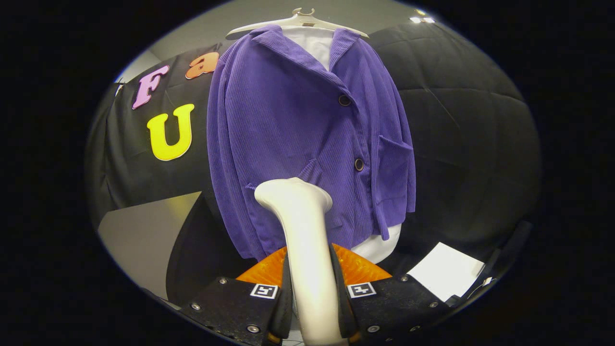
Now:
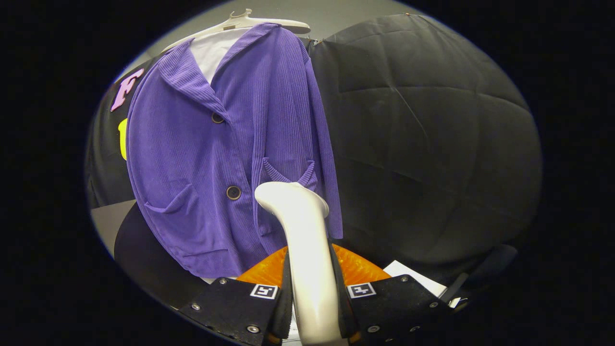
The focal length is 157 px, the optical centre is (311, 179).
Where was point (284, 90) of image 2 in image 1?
[382, 88]
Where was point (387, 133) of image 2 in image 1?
[427, 127]
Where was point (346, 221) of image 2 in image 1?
hidden
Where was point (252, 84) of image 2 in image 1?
[361, 80]
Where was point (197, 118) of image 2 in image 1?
[325, 98]
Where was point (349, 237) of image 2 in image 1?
hidden
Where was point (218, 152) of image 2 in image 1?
[350, 128]
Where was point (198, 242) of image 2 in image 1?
hidden
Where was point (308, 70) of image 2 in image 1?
[387, 74]
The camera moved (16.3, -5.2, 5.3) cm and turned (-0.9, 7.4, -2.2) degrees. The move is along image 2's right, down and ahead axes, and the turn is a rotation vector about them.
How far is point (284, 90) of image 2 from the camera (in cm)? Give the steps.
In image 1: (382, 88)
Lens distortion: too large to triangulate
Depth ~ 20.6 cm
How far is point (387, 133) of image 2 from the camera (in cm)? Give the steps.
In image 1: (427, 127)
Lens distortion: too large to triangulate
Depth ~ 52.7 cm
